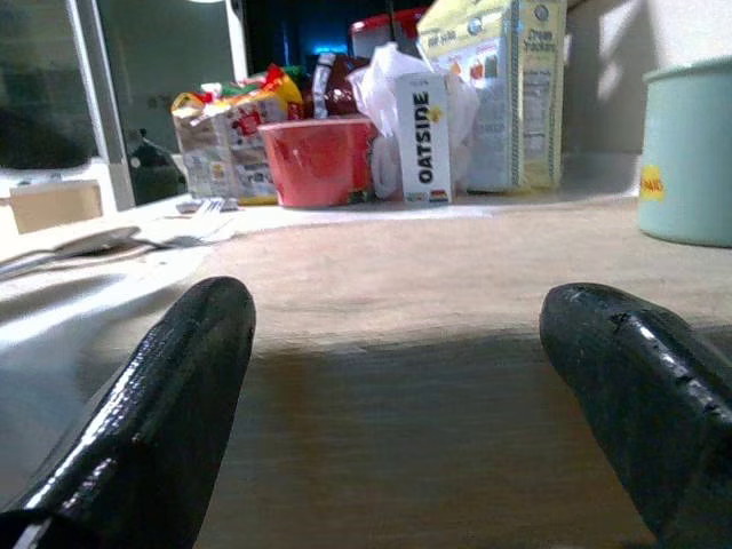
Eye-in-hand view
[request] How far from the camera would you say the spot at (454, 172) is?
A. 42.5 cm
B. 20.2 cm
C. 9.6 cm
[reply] A
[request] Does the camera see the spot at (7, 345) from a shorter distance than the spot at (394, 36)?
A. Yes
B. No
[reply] A
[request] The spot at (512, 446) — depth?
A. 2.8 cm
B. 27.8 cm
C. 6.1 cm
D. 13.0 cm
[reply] D
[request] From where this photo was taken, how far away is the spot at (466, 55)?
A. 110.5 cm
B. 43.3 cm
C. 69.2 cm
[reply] B
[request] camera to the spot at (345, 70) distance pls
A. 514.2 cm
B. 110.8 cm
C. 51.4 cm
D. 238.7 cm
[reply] C
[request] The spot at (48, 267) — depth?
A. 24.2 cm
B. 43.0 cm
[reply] A
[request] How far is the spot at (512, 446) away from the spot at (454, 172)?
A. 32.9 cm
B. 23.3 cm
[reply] A
